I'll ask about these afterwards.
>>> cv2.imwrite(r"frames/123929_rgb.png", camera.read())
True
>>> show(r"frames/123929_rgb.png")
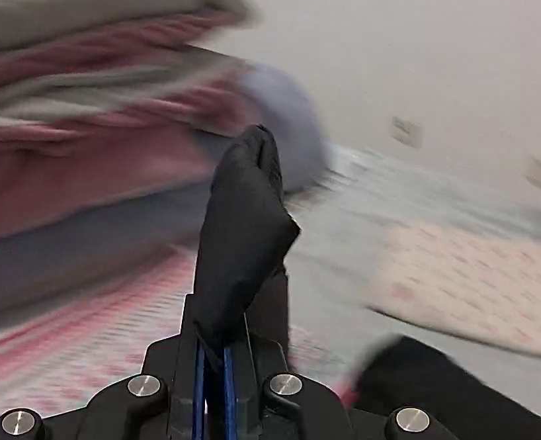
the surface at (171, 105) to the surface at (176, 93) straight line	18 mm
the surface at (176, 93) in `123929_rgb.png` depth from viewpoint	463 mm
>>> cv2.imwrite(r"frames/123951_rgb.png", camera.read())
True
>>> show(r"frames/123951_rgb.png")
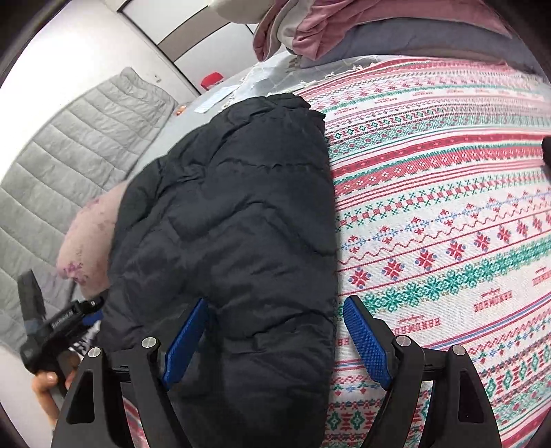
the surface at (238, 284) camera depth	132 mm
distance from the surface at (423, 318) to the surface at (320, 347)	87 mm
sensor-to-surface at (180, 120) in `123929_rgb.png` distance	483 mm
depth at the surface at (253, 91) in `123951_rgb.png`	557 mm
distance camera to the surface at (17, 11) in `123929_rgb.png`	306 mm
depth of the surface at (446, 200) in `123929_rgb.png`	626 mm
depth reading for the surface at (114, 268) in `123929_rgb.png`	486 mm
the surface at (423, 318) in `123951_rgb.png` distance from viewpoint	126 mm
